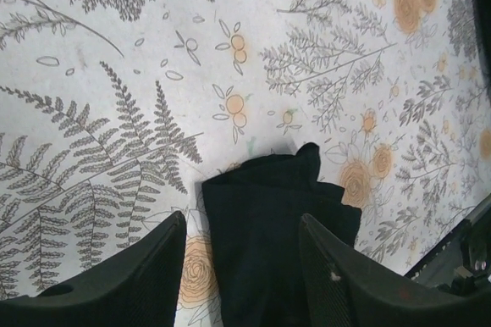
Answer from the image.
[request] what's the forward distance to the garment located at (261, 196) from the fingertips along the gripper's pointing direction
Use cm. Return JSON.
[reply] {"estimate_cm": 5.0}
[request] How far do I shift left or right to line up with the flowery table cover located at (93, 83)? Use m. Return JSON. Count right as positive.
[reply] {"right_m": -0.070}
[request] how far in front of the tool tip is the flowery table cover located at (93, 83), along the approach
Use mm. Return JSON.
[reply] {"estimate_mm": 58}
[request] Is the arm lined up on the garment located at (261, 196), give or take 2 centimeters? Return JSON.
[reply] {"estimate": false}
